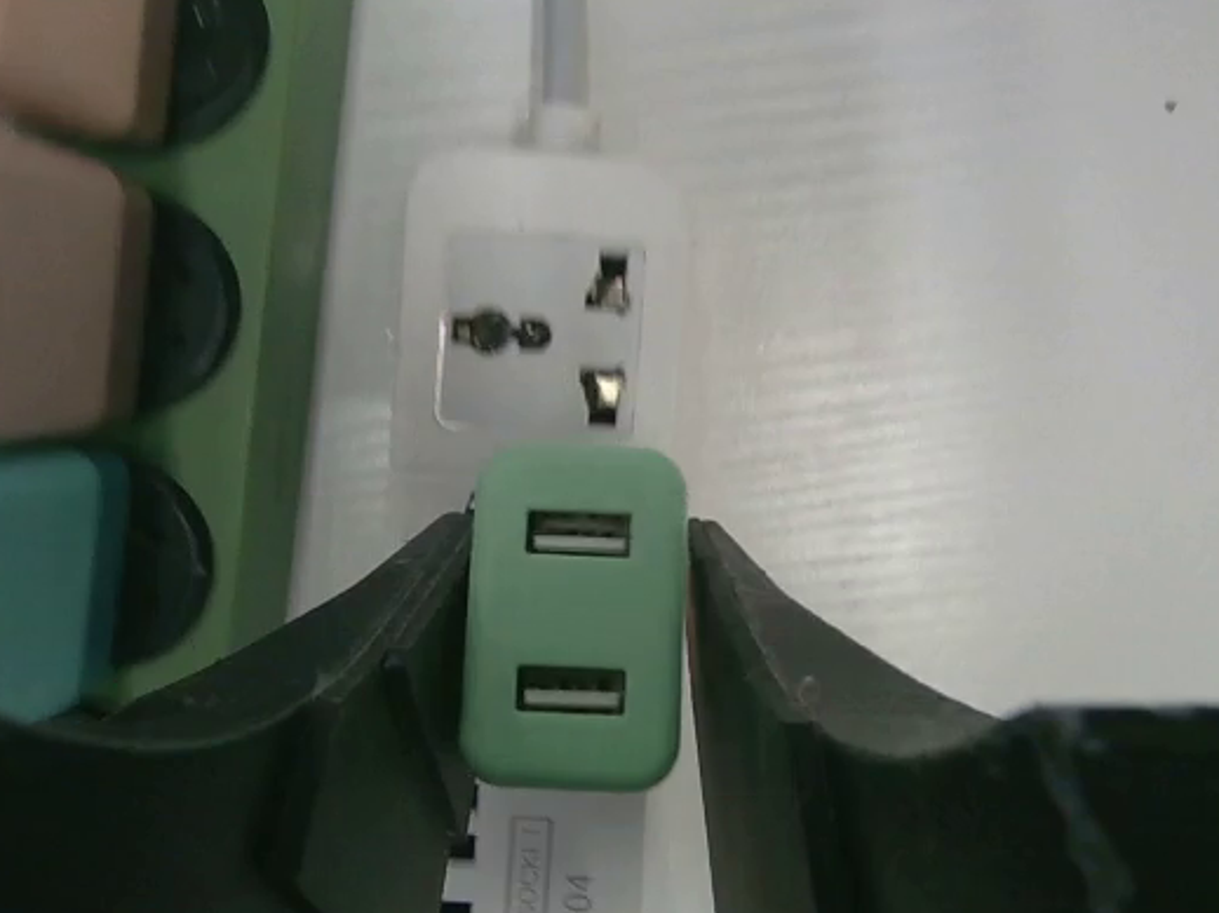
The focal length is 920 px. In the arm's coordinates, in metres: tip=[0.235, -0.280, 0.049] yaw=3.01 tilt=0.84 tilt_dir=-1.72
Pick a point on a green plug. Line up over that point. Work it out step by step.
Green plug: at (571, 655)
Spot straight below the gripper: (588, 528)
Gap right in the image ≈ -0.001 m
Gap up in the image ≈ -0.009 m
Image right, in the arm's axes = (cos(yaw), sin(yaw)) = (cos(3.01), sin(3.01)) = (-0.991, 0.131)
Image up, in the arm's axes = (-sin(yaw), cos(yaw)) = (-0.131, -0.991)
Move = gap right × image right + gap up × image up = -0.001 × (-0.991, 0.131) + (-0.009) × (-0.131, -0.991) = (0.002, 0.009) m
Target = tip + move = (0.235, -0.280) + (0.002, 0.009) = (0.237, -0.271) m
Distance to move = √(0.002² + 0.009²) = 0.009 m
Lined up to begin with (within 0.02 m)? 0.009 < 0.02, so yes
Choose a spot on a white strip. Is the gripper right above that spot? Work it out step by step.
White strip: at (656, 306)
Spot straight below the gripper: (588, 528)
Gap right in the image ≈ 0.011 m
Gap up in the image ≈ 0.037 m
Image right, in the arm's axes = (cos(yaw), sin(yaw)) = (cos(3.01), sin(3.01)) = (-0.991, 0.131)
Image up, in the arm's axes = (-sin(yaw), cos(yaw)) = (-0.131, -0.991)
Move = gap right × image right + gap up × image up = 0.011 × (-0.991, 0.131) + 0.037 × (-0.131, -0.991) = (-0.016, -0.035) m
Target = tip + move = (0.235, -0.280) + (-0.016, -0.035) = (0.219, -0.315) m
Distance to move = √((-0.016)² + (-0.035)²) = 0.038 m
Lined up (within 0.02 m)? 0.038 ≥ 0.02, so no
